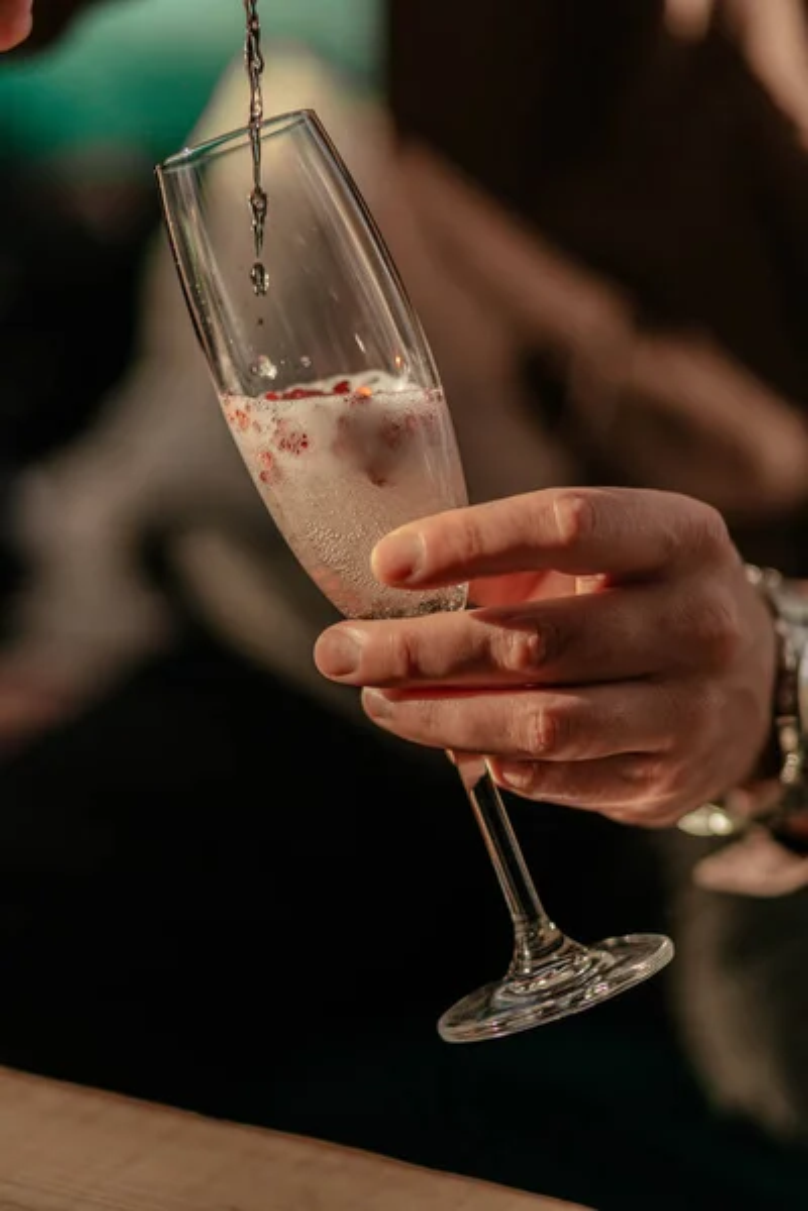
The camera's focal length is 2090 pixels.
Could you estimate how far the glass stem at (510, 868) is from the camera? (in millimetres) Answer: 494
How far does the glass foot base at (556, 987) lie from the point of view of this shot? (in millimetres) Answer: 484
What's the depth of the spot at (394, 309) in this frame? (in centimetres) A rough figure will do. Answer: 47
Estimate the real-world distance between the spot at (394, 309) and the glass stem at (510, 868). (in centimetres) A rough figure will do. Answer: 13
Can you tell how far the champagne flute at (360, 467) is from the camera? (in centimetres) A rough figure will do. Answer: 45
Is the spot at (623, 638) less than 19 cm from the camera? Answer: Nope.
